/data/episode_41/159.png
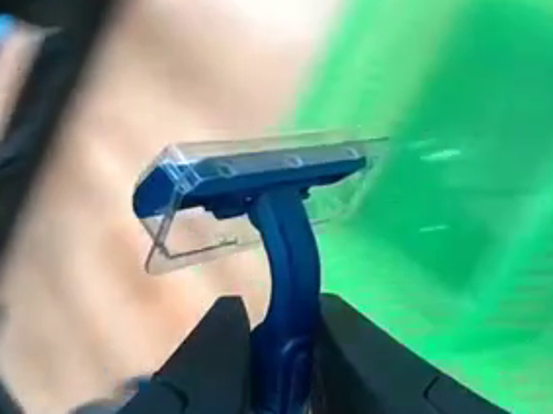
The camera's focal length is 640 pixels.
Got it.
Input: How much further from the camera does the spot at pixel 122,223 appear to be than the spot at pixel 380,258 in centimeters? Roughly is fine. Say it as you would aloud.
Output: fifteen centimetres
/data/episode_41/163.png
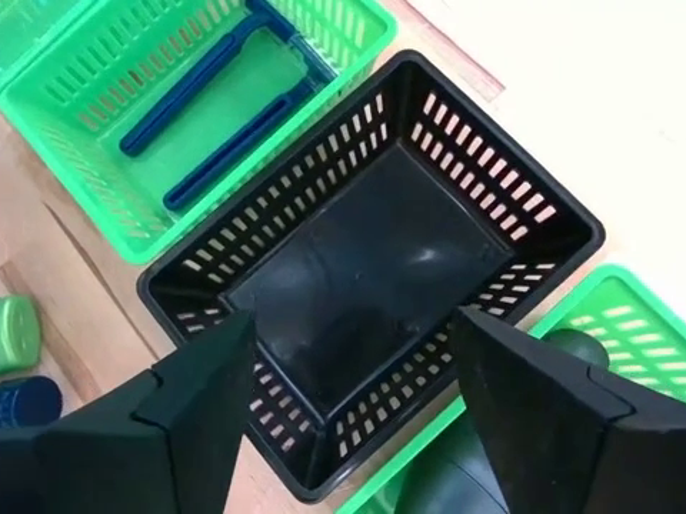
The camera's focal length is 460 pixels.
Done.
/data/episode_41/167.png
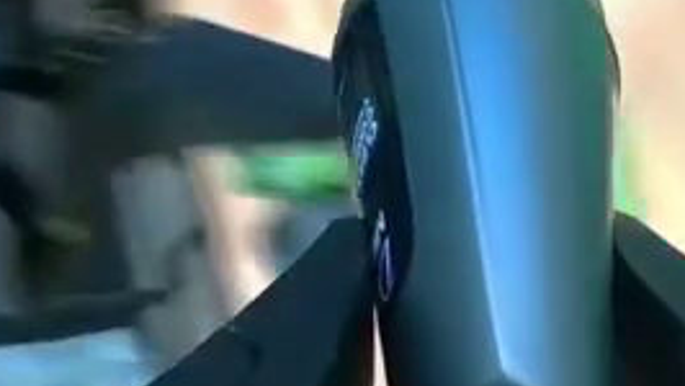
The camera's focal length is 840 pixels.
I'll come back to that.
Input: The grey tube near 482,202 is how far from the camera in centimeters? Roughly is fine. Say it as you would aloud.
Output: nine centimetres
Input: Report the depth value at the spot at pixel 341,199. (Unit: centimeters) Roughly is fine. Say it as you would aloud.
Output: forty-one centimetres
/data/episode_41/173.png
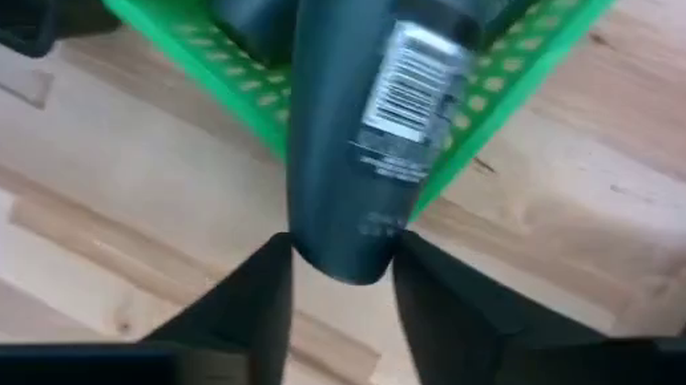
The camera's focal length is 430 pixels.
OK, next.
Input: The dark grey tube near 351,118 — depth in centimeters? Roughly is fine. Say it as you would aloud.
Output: nine centimetres
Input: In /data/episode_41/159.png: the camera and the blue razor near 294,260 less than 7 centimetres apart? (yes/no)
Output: no
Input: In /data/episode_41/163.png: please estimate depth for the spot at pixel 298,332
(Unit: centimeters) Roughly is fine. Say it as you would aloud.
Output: twenty-three centimetres
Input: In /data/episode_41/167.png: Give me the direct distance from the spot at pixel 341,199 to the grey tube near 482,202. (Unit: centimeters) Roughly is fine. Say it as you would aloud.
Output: thirty-two centimetres
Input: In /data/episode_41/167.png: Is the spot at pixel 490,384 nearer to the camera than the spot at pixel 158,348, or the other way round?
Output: the spot at pixel 490,384
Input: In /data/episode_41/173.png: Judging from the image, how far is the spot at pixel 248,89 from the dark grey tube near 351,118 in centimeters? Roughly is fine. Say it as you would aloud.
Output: six centimetres
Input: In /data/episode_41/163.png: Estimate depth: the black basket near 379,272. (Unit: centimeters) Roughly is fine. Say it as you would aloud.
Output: twenty-three centimetres
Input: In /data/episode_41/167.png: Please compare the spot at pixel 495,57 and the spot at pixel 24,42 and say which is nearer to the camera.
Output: the spot at pixel 495,57
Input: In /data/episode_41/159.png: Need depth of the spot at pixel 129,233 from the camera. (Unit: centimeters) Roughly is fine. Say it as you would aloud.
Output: forty-four centimetres
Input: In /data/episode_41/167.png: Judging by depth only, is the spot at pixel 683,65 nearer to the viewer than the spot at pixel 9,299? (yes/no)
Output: no
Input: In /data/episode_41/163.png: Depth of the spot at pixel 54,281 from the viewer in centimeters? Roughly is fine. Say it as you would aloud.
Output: twenty-four centimetres
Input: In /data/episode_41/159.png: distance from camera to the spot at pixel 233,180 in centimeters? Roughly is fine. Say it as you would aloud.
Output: ten centimetres
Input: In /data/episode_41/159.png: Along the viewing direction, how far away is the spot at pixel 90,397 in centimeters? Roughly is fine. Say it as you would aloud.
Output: forty-five centimetres
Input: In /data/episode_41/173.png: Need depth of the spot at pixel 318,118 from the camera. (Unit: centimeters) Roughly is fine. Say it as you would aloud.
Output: nine centimetres
